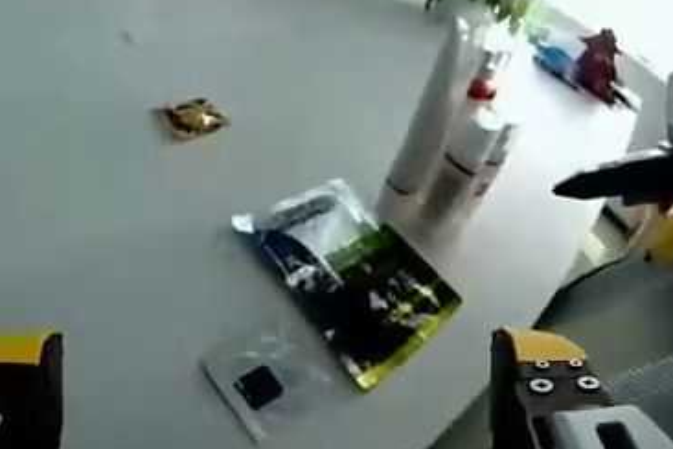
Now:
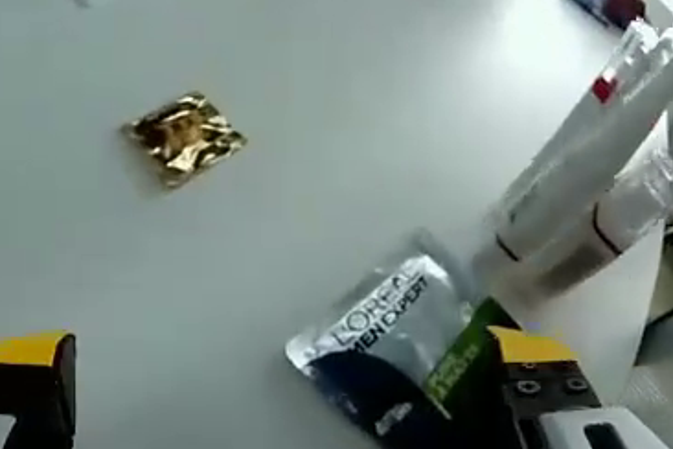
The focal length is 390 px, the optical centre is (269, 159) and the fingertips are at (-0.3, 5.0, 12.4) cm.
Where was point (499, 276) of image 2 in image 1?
[393, 210]
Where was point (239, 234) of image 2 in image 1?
[218, 167]
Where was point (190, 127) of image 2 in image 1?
[196, 114]
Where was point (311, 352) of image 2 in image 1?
[249, 226]
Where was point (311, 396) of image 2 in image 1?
[245, 252]
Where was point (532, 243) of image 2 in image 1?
[413, 181]
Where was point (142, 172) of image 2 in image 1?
[162, 132]
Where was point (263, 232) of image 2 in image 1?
[233, 168]
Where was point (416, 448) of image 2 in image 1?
[318, 303]
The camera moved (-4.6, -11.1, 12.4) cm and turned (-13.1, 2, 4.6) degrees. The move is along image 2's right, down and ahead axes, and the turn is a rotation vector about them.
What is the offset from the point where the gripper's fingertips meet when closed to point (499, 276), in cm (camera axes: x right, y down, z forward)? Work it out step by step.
In image 1: (393, 210)
Lens distortion: too large to triangulate
Estimated depth: about 20.6 cm
Right of the camera: about 14.4 cm
Down from the camera: about 7.3 cm
Offset = (right, down, depth) - fingertips = (14.4, 7.3, 20.6) - (-0.3, 5.0, 12.4) = (14.7, 2.3, 8.2) cm
Between the fingers? no
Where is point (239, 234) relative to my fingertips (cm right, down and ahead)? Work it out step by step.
In image 1: (218, 167)
Lens distortion: small
With the camera's turn undone = (218, 167) rotated by (13.1, -2, -4.6) degrees = (200, 81)
Parallax in y = 81 - 234 = -153 px
Pixels from centre = 81 - 159 = -78 px
Depth = (focal length * move down - pixels from centre * move ahead) / parallax = (390 * (-11.1) - (-78) * 12.4) / (-153) = (-4329 - (-967.2)) / (-153) = -3361.8 / (-153) = 22.0 cm
Right of the camera = (x - centre x) * depth / focal length = (239 - 269) * 22.0 / 390 = -1.7 cm
Down from the camera = (y - centre y) * depth / focal length = (234 - 159) * 22.0 / 390 = 4.2 cm
Offset = (right, down, depth) - fingertips = (-1.7, 4.2, 22.0) - (-0.3, 5.0, 12.4) = (-1.4, -0.8, 9.6) cm
Between the fingers? no
